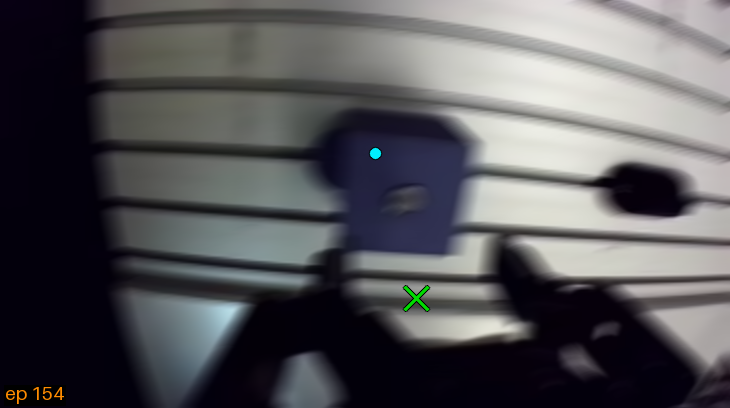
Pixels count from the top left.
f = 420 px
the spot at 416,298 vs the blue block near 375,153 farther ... The spot at 416,298
